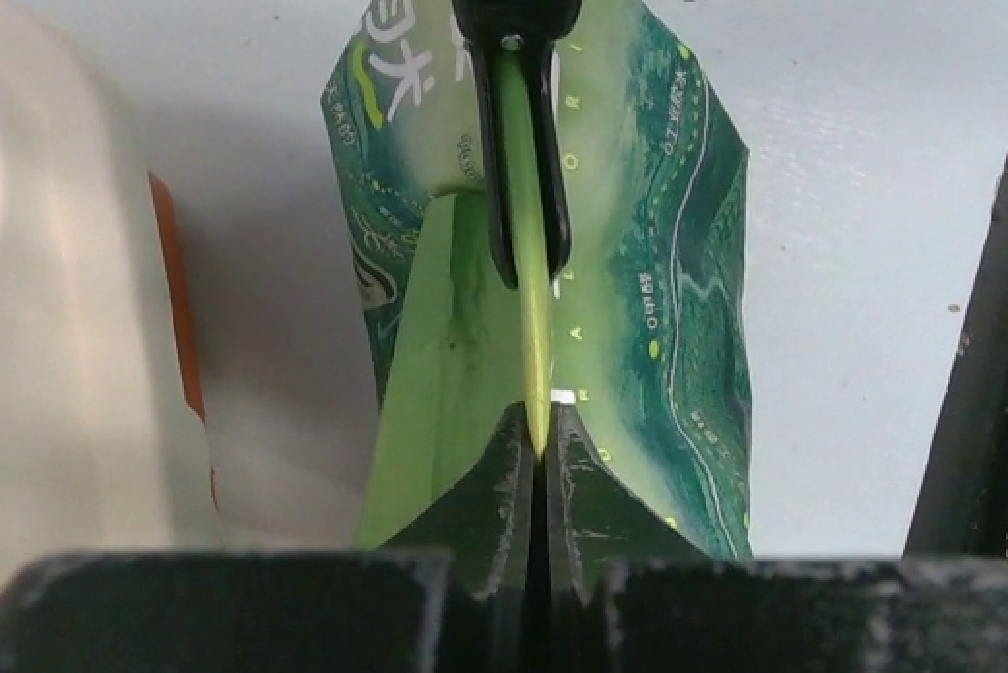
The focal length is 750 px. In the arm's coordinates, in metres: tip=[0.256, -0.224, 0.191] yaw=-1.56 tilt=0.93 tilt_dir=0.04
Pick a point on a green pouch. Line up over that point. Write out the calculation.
Green pouch: at (648, 340)
Spot straight below the gripper: (550, 415)
Offset right in the image: about 0.023 m
Offset up in the image: about 0.016 m
Image right, in the arm's axes = (cos(yaw), sin(yaw)) = (cos(-1.56), sin(-1.56)) = (0.011, -1.000)
Image up, in the arm's axes = (-sin(yaw), cos(yaw)) = (1.000, 0.011)
Move = offset right * image right + offset up * image up = 0.023 * (0.011, -1.000) + 0.016 * (1.000, 0.011) = (0.016, -0.023) m
New position = tip + move = (0.256, -0.224) + (0.016, -0.023) = (0.272, -0.247) m
Length of the move = sqrt(0.016^2 + (-0.023)^2) = 0.028 m
Lined up to begin with (within 0.02 m)? 0.028 >= 0.02, so no
